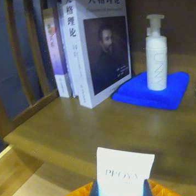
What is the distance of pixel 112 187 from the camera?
0.419ft

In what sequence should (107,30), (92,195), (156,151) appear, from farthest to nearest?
(107,30) > (156,151) > (92,195)

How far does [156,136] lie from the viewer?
259mm

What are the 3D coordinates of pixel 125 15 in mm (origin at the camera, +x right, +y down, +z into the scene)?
(59, -221, 380)

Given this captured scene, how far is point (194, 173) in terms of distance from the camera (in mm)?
181

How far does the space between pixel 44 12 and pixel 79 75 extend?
0.177 metres

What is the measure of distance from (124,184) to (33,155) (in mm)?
188

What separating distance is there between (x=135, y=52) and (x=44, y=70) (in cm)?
23.9

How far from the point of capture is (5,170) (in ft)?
0.959

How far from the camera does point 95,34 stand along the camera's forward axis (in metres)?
0.324

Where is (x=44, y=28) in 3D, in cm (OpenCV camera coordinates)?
(-12.1, -17.3, 35.8)

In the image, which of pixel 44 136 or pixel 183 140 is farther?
pixel 44 136

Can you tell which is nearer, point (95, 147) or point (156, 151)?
point (156, 151)

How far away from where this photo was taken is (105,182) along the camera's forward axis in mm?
131

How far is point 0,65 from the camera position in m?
0.315

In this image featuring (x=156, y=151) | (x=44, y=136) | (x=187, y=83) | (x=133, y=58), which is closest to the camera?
(x=156, y=151)

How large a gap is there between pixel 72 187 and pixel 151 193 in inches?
9.92

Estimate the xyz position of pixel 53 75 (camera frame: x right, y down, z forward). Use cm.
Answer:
(-10.4, -6.2, 41.7)

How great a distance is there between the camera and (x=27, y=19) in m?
0.318

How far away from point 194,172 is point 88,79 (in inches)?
10.10

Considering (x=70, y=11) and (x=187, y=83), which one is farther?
(x=187, y=83)

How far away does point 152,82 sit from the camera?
372 mm

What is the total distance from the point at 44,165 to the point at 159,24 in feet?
1.382
